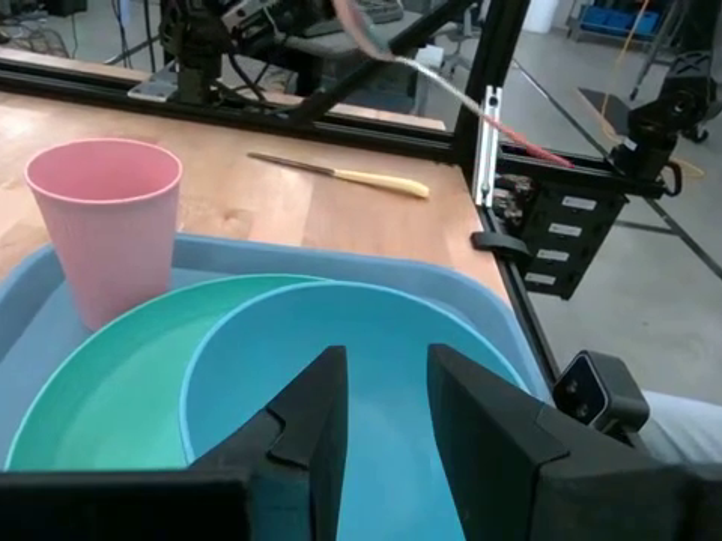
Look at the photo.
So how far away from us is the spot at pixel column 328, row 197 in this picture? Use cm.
About 53 centimetres

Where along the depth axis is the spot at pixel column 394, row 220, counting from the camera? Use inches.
About 20 inches

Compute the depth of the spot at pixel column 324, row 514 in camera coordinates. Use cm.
About 7 centimetres

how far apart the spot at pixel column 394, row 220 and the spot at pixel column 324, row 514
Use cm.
About 46 centimetres

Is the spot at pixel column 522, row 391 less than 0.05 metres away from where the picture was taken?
No

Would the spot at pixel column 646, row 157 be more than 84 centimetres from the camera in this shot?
No

